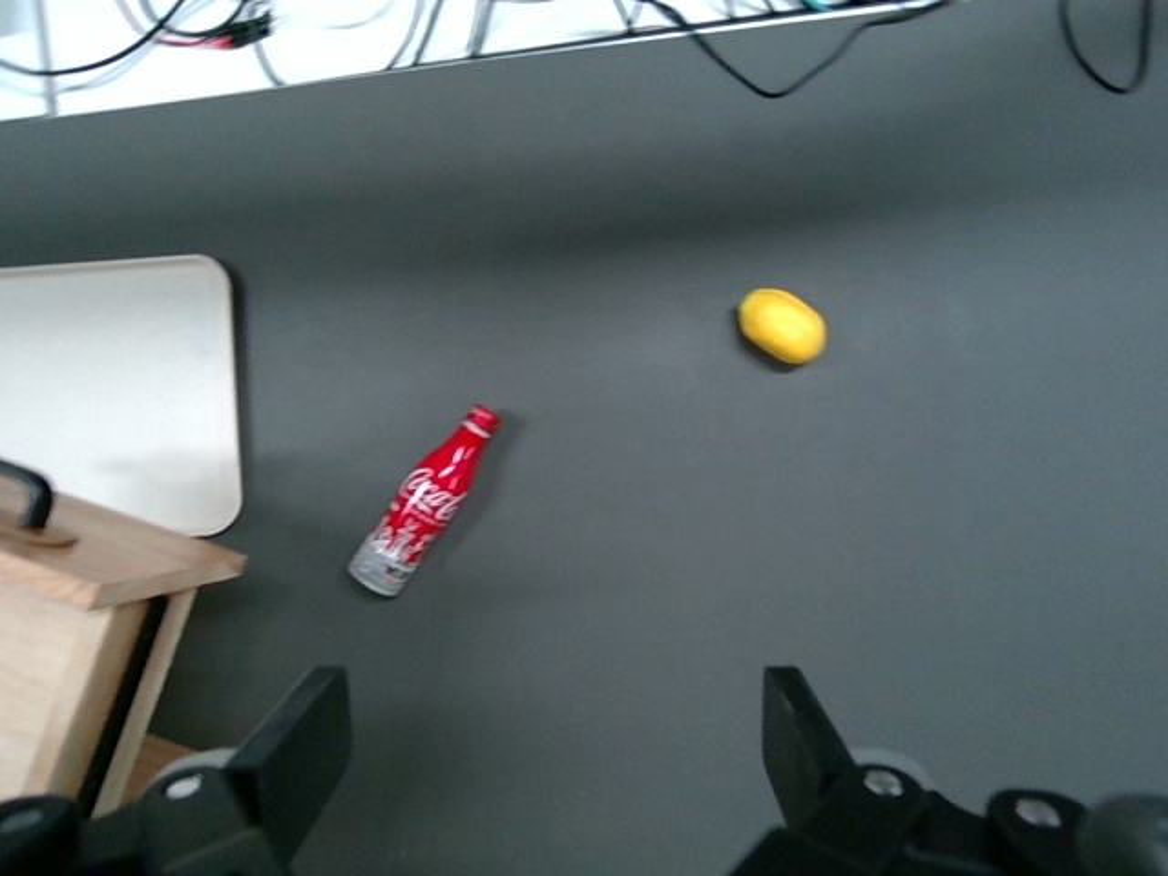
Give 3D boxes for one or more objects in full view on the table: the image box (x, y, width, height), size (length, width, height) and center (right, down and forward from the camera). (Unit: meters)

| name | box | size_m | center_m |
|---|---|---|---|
| yellow lemon | [737, 288, 90, 77] | [0.082, 0.055, 0.039] | [0.181, -0.103, 0.650] |

